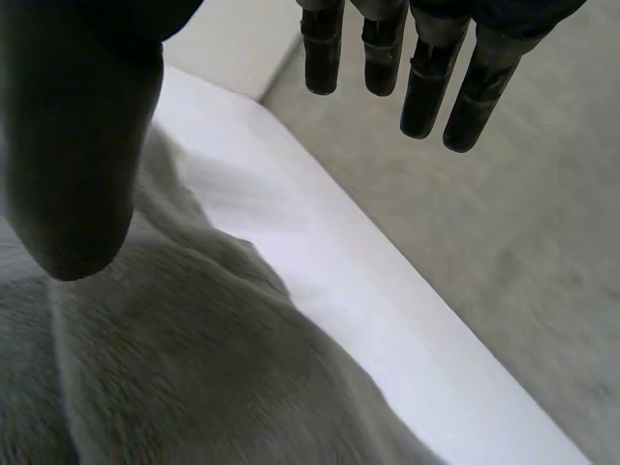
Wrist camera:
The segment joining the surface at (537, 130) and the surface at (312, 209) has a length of 337 mm.
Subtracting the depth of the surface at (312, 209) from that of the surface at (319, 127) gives 208 mm.
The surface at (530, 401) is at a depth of 507 mm.
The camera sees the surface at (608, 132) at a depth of 485 mm.
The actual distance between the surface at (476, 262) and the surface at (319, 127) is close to 394 mm.
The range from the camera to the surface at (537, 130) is 534 mm.
